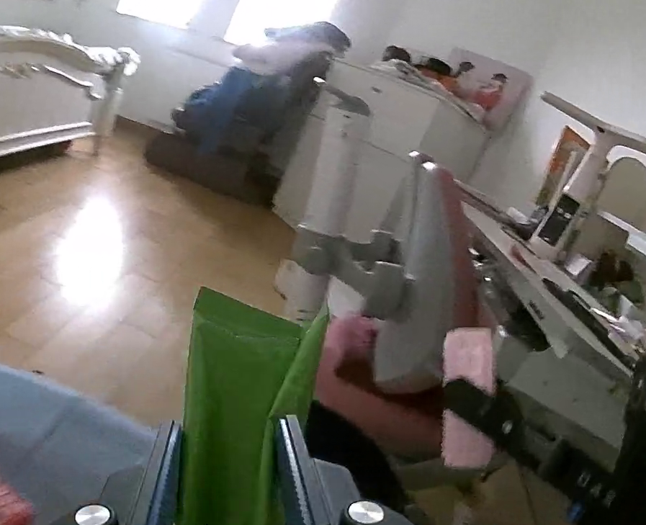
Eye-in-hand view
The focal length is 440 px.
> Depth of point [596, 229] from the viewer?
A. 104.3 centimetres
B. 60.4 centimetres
A.
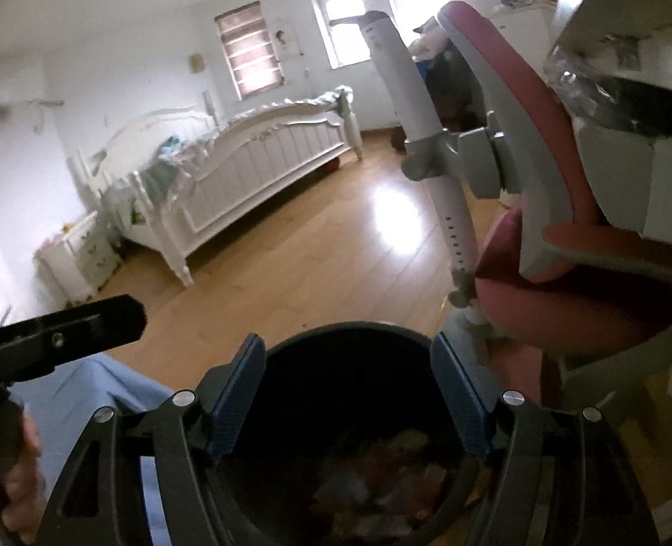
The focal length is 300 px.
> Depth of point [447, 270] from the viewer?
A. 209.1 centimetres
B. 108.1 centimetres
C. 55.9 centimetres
B.
